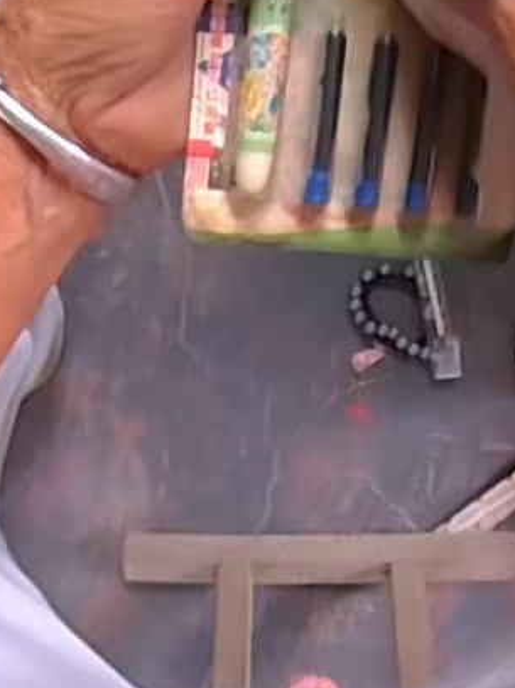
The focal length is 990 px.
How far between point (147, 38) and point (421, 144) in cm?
8.3

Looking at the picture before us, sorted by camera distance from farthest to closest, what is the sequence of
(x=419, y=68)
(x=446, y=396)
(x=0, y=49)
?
(x=446, y=396)
(x=419, y=68)
(x=0, y=49)

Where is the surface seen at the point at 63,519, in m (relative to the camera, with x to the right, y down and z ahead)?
(-0.143, 0.128, 0.755)

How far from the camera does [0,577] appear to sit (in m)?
0.340

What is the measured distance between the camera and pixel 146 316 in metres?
0.727

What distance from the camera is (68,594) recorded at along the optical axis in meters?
0.773

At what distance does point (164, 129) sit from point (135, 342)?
486 millimetres

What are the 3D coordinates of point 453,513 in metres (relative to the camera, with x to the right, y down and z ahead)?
(0.147, 0.125, 0.742)

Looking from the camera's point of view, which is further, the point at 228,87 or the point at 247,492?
the point at 247,492

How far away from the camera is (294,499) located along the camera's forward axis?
746 mm

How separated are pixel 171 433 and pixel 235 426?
4.8cm

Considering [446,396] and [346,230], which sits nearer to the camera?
[346,230]

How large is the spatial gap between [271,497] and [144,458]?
0.322 ft

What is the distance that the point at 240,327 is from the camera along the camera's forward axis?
723 mm

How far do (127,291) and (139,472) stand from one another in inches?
5.30

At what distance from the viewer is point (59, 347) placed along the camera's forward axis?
0.738 metres

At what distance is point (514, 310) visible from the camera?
0.708 meters

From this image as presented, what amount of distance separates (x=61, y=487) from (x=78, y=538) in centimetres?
4.0

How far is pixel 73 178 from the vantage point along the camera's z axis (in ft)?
0.833

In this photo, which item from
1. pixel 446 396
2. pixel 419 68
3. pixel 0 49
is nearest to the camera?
pixel 0 49

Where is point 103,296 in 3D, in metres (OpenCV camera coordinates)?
(-0.112, -0.036, 0.729)

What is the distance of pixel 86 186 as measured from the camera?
258 millimetres
